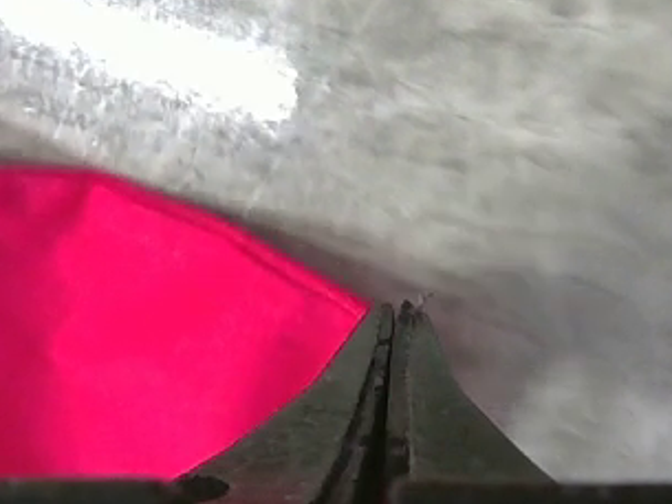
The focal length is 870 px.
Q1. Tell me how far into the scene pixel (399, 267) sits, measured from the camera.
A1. 16.3 centimeters.

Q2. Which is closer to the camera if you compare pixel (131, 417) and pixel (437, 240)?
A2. Pixel (437, 240).

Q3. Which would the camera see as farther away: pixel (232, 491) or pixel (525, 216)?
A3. Pixel (525, 216).

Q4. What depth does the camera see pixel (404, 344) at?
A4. 12.4 centimeters.

